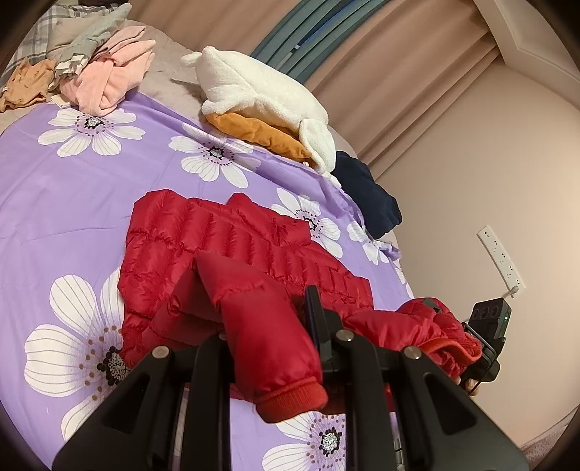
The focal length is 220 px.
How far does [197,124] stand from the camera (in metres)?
0.474

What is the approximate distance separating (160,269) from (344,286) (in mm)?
327

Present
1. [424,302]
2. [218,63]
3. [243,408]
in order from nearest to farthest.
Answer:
1. [243,408]
2. [424,302]
3. [218,63]

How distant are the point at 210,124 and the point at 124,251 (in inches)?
15.55

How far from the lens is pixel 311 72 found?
3.413 ft

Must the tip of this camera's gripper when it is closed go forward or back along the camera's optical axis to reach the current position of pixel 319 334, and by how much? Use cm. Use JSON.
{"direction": "back", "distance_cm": 5.3}

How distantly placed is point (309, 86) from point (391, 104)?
586mm

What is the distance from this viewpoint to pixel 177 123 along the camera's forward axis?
0.446 meters

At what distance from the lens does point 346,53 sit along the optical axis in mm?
925

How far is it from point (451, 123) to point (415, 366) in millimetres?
1831

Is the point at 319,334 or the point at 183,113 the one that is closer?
the point at 319,334

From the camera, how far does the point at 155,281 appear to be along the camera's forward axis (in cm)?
19.2

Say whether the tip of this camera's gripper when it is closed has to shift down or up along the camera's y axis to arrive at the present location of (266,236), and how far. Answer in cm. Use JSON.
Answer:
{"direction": "up", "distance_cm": 3.3}

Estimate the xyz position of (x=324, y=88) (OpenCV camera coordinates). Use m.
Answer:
(0.208, -0.898, 1.131)

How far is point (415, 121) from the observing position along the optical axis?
130.1 cm

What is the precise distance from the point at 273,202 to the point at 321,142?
0.917ft

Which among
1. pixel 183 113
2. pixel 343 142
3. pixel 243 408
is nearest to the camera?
pixel 243 408

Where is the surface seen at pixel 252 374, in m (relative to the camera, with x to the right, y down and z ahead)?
(-0.012, 0.042, 0.058)

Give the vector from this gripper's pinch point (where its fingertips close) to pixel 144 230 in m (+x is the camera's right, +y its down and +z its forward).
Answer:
(-0.159, -0.041, 0.074)

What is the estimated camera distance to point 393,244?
0.864 meters

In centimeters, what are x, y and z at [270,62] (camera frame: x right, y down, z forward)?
(-11.4, -97.6, 96.6)

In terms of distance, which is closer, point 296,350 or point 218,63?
point 296,350

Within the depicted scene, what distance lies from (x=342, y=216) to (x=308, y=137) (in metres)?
0.280

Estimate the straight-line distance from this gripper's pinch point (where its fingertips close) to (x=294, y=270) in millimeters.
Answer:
210

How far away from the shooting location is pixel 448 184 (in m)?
1.126

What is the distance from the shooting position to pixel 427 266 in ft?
3.656
